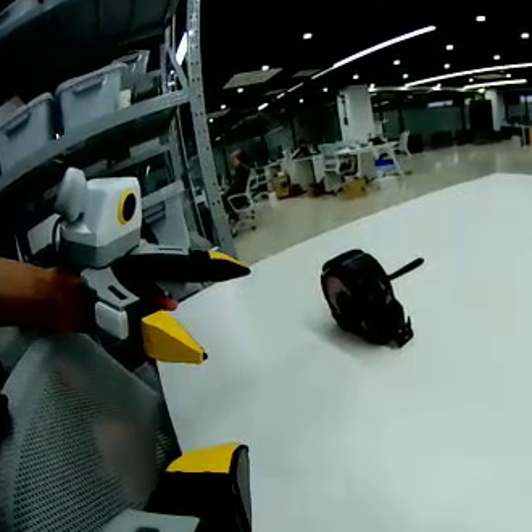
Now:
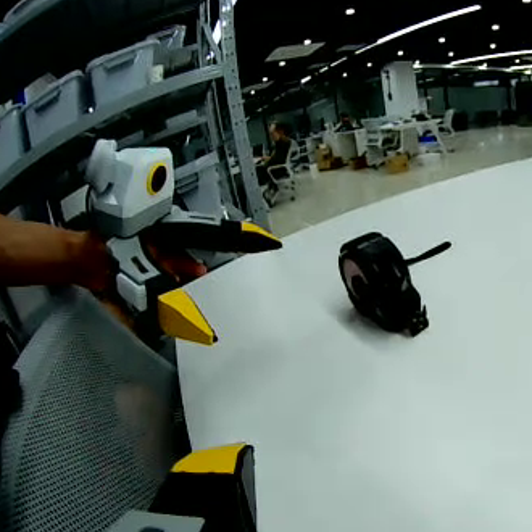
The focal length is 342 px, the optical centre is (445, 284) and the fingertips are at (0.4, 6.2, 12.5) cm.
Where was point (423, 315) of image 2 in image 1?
[408, 326]
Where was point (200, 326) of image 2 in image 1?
[188, 344]
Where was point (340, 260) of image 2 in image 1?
[323, 278]
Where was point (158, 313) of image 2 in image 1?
[142, 337]
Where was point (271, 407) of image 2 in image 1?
[266, 421]
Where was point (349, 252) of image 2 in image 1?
[332, 269]
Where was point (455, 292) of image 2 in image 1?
[435, 304]
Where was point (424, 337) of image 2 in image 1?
[410, 348]
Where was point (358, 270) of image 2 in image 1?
[342, 286]
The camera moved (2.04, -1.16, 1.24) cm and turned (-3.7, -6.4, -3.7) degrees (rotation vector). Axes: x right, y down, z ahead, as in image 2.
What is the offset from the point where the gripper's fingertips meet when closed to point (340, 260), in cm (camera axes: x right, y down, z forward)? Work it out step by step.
Same point in image 1: (323, 278)
Lens distortion: too large to triangulate
Depth: about 34.3 cm
Right of the camera: about -10.9 cm
Down from the camera: about -2.5 cm
From the fingertips = (right, down, depth) - fingertips = (-10.9, -2.5, 34.3) - (0.4, 6.2, 12.5) = (-11.3, -8.7, 21.8) cm
Between the fingers? no
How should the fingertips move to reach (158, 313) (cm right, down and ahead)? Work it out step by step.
Same point in image 1: (142, 337)
Lens distortion: too large to triangulate
Depth: about 16.0 cm
Right of the camera: about -18.3 cm
Down from the camera: about 1.8 cm
From the fingertips = (right, down, depth) - fingertips = (-18.3, 1.8, 16.0) - (0.4, 6.2, 12.5) = (-18.7, -4.4, 3.5) cm
Between the fingers? no
